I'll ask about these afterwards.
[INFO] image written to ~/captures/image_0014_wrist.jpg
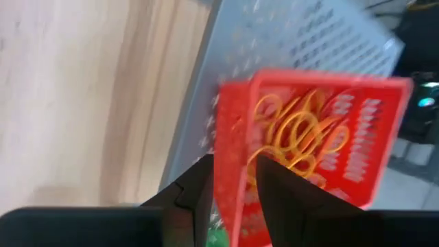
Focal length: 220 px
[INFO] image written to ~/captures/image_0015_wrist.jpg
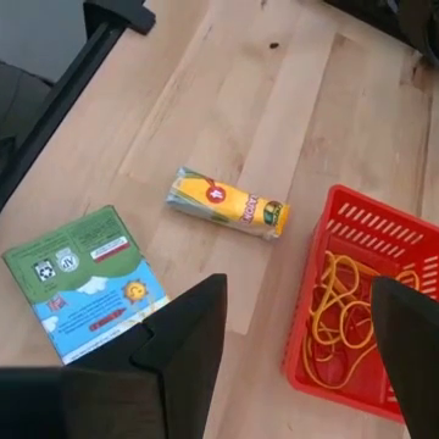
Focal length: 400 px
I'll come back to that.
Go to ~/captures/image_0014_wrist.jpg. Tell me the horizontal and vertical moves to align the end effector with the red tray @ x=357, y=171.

Right 4.7 inches, then down 2.2 inches.

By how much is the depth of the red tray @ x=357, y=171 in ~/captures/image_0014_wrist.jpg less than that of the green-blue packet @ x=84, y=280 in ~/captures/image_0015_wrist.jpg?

1.8 inches.

